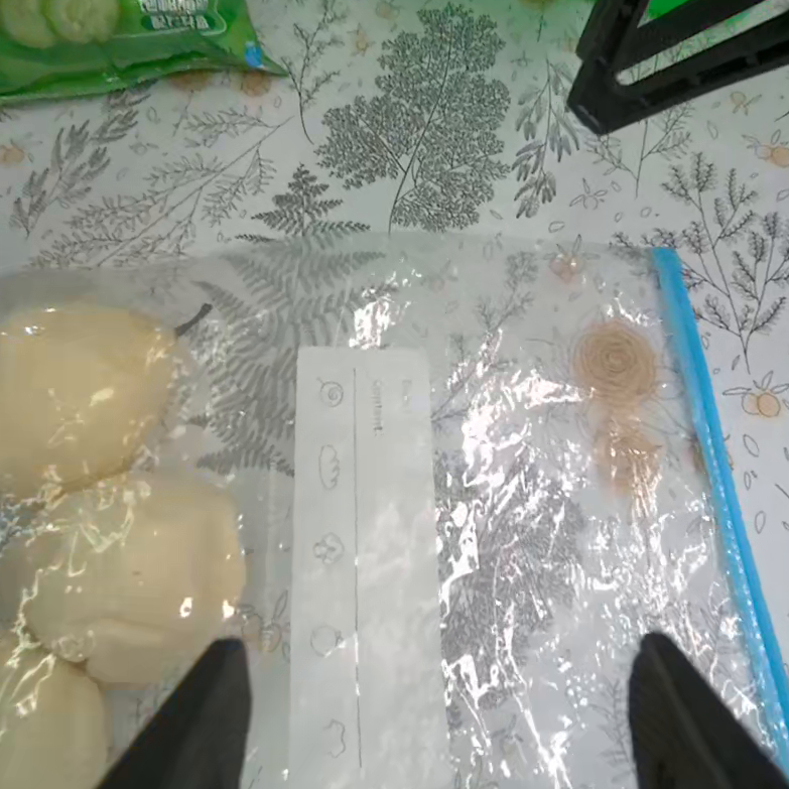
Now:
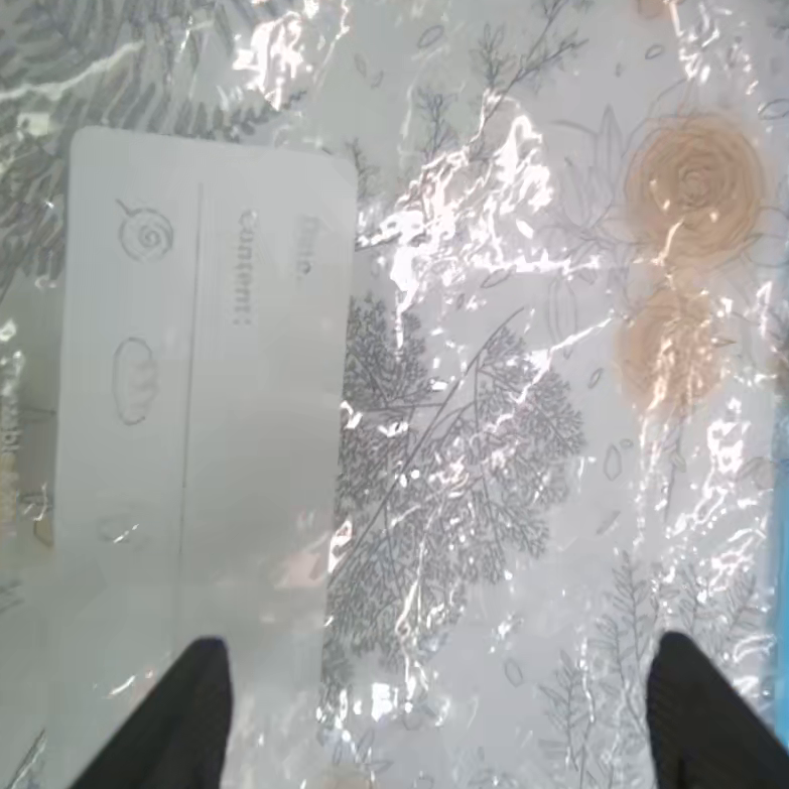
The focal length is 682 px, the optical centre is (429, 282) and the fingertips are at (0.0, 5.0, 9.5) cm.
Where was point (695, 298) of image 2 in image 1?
[631, 423]
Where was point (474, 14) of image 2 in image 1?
[472, 293]
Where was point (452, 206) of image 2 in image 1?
[480, 391]
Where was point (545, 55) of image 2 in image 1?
[514, 307]
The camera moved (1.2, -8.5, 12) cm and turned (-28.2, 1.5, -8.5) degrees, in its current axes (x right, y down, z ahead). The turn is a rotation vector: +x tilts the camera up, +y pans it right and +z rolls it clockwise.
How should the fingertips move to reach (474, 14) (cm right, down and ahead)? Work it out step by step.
In image 1: (472, 293)
Lens distortion: small, but non-square pixels can throw off triangulation
Depth by eye: about 18.1 cm
Right of the camera: about 1.2 cm
Down from the camera: about -6.7 cm
From the fingertips = (right, down, depth) - fingertips = (1.2, -6.7, 18.1) - (0.0, 5.0, 9.5) = (1.2, -11.7, 8.6) cm
Is that point where the fingertips would close? no
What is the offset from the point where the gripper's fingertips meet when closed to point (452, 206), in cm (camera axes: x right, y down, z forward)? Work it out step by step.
In image 1: (480, 391)
Lens distortion: small, but non-square pixels can throw off triangulation
Depth by eye: about 18.1 cm
Right of the camera = (x - centre x) * depth / focal length = (452 - 429) * 18.1 / 682 = 0.6 cm
Down from the camera = (y - centre y) * depth / focal length = (206 - 282) * 18.1 / 682 = -2.0 cm
From the fingertips = (right, down, depth) - fingertips = (0.6, -2.0, 18.1) - (0.0, 5.0, 9.5) = (0.6, -7.0, 8.6) cm
Is that point where the fingertips would close? no
